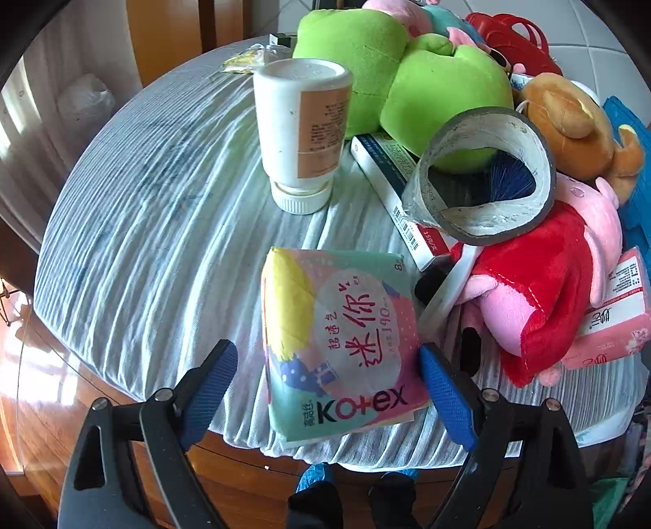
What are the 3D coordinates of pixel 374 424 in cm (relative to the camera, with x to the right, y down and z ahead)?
(2.1, 6.4, 9.2)

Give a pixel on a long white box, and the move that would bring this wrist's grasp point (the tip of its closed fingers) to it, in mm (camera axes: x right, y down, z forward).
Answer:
[395, 187], offset (52, -99, 41)

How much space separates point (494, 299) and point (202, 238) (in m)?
0.19

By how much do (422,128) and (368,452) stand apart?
0.707 feet

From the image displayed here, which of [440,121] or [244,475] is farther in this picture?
[244,475]

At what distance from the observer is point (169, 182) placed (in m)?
0.18

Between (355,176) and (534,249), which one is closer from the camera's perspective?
(534,249)

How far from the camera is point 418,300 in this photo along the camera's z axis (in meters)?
0.16

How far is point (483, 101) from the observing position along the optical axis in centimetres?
11.8

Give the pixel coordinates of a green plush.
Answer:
[407,81]

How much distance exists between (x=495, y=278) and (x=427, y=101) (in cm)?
12.5

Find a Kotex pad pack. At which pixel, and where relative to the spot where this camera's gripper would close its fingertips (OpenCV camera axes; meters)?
(342, 346), offset (0.007, -0.007, -0.035)

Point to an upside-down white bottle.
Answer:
[301,130]

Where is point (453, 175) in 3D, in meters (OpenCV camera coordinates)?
(0.120, -0.094, 0.200)

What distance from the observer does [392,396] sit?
0.315 feet

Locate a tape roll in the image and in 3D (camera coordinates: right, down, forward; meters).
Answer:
[480, 171], at (0.130, -0.087, 0.167)

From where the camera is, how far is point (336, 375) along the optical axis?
0.09 meters

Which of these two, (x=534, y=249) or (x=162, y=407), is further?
(x=534, y=249)

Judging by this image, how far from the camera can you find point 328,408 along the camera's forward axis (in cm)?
8.8

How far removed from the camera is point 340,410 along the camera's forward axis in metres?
0.09

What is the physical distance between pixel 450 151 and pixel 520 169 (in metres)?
0.07

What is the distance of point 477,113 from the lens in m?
0.10
